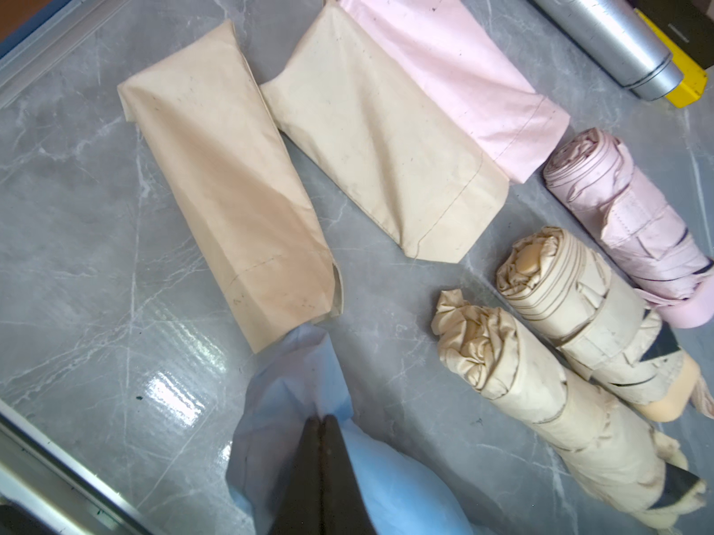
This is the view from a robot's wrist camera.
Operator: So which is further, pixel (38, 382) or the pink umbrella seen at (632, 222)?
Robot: pink umbrella seen at (632, 222)
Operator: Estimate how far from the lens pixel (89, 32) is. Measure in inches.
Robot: 6.8
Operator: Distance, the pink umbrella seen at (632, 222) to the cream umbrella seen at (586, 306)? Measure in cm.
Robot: 7.5
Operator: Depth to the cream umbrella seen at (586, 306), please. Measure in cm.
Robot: 20.3
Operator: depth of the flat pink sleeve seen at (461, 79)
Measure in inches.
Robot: 8.7
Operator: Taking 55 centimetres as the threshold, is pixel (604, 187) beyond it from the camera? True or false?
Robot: False.
